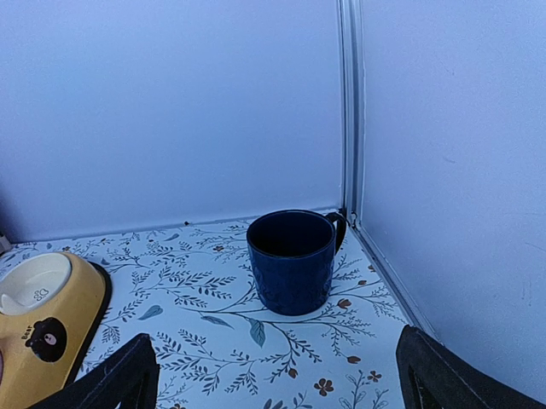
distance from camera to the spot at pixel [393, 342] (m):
0.24
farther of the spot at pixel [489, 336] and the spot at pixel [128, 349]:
spot at pixel [489, 336]
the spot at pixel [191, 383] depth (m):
0.22
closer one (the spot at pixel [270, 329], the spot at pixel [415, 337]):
spot at pixel [415, 337]
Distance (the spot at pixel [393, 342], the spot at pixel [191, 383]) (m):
0.19
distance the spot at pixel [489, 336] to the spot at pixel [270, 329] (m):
0.21
